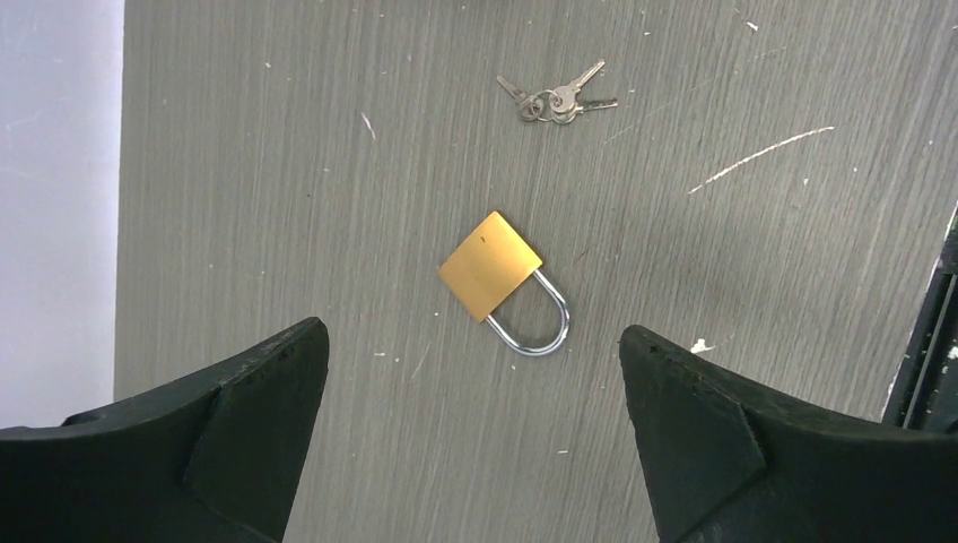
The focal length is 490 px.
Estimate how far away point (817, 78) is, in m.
0.27
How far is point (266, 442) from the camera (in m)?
0.11
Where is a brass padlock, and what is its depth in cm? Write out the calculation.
Position in the image: (494, 260)
Opposite edges: (481, 321), (541, 265)
Apparent size = √((541 − 481)² + (321 − 265)²) = 82 px
True size ≈ 6.1 cm
Depth = focal length × true size / apparent size = 490 × 6.1 / 82 = 36.5 cm
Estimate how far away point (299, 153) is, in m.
0.42
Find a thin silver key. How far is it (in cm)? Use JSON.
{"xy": [530, 104], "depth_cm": 33.3}
